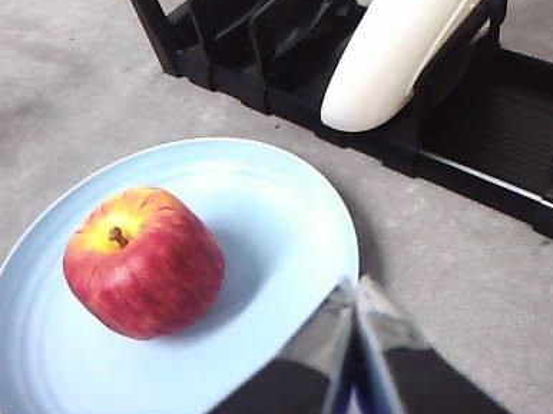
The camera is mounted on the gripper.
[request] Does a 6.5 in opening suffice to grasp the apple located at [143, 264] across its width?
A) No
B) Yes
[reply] B
